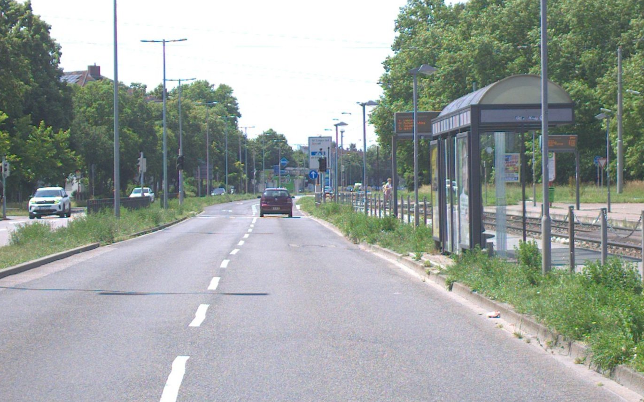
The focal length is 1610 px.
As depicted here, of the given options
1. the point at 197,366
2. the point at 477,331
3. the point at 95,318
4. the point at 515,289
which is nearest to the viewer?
the point at 197,366

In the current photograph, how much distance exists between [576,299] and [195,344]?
4.14m

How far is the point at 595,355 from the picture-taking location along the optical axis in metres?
13.9

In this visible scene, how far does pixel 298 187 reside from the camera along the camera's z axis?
7888 cm

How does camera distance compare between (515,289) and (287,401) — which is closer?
(287,401)

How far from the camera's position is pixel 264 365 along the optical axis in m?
13.3

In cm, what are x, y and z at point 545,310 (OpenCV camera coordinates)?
(235, 115, 1694)

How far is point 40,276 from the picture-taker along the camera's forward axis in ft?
81.6

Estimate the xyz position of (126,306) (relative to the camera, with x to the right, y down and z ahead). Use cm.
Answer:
(-233, 125, 1920)

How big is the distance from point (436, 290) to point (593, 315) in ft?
25.7

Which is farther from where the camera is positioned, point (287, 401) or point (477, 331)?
point (477, 331)

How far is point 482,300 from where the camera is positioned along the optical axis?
20.4 metres

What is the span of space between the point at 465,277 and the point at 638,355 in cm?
1044

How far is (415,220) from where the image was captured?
42.8 m

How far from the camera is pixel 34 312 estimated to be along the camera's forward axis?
18.4 m

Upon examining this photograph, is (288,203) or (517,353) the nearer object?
(517,353)

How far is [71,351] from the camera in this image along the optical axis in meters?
14.4

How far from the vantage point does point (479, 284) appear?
2170 cm

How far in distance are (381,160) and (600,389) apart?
1670 inches

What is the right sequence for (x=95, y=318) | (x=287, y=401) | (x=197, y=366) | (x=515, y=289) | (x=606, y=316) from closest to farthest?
(x=287, y=401), (x=197, y=366), (x=606, y=316), (x=95, y=318), (x=515, y=289)

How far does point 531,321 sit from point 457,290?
5.51 m

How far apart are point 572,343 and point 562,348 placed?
0.36 ft

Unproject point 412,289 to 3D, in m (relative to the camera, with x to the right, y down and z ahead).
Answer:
(1.28, 1.24, 22.68)
